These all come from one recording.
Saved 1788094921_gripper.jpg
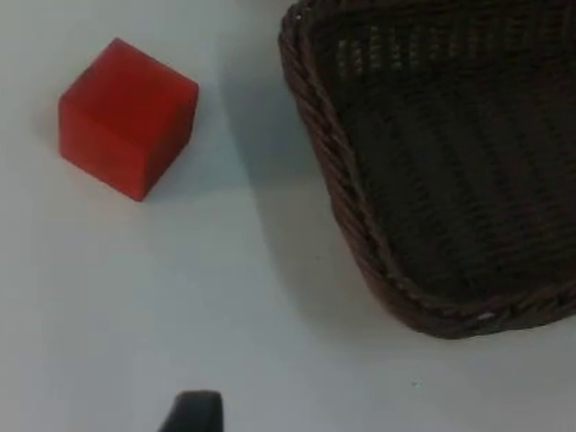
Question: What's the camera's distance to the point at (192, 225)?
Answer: 43.3cm.

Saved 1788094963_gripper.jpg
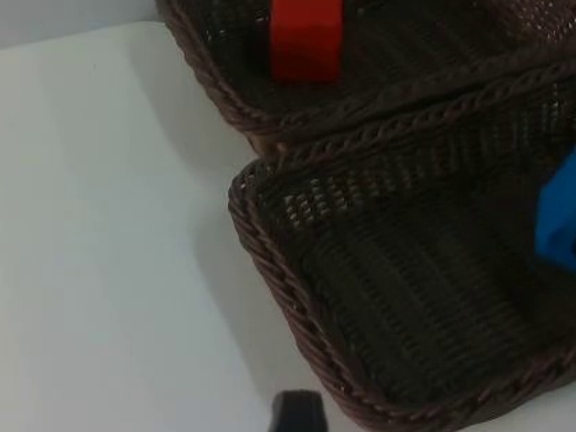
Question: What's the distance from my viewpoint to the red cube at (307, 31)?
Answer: 58.6cm.

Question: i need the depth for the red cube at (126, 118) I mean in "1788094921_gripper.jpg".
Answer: 39.8cm.

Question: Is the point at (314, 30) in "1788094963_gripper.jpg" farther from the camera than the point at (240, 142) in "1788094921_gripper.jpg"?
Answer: Yep.

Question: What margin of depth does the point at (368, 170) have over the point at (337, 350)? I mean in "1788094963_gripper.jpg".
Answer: 10.9cm.

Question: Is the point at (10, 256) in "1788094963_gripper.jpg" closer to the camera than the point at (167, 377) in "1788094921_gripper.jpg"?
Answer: Nope.

